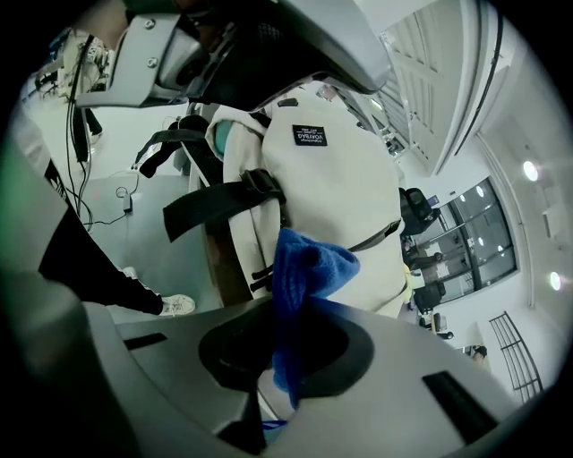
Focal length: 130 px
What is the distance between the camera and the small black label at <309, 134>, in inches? Approx. 5 inches
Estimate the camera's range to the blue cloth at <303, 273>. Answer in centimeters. Approx. 9 centimeters
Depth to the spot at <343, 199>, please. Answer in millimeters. Approx. 139 millimeters
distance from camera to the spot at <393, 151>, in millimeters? Approx. 1598 millimeters
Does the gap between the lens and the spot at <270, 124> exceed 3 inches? Yep
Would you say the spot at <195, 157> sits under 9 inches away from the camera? Yep
